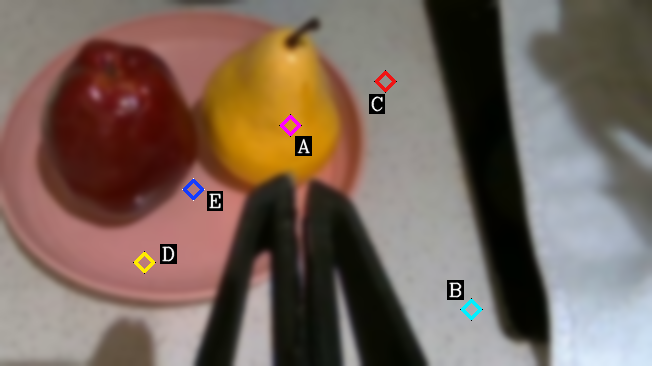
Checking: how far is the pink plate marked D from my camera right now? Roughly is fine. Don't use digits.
Three hundred ten millimetres
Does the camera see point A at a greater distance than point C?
No
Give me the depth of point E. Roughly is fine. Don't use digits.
Three hundred thirty-six millimetres
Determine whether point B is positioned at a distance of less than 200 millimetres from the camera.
No
